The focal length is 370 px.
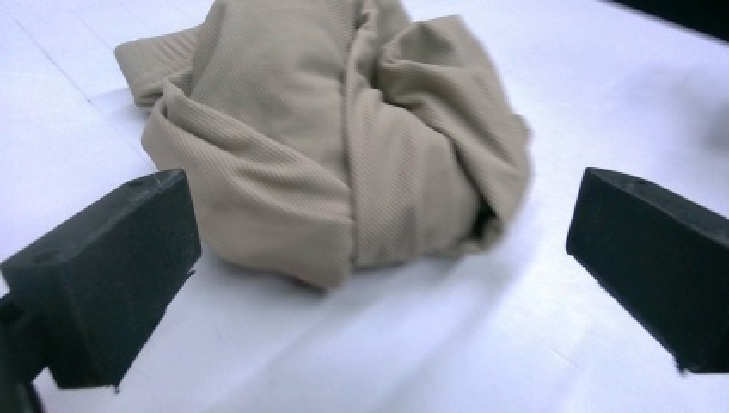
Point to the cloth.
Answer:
(344, 136)

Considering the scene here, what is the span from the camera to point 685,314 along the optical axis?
7.0cm

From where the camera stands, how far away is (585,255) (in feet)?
0.293

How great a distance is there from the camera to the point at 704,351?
66 mm

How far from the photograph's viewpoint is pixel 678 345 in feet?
0.229

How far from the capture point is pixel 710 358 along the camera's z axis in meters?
0.065
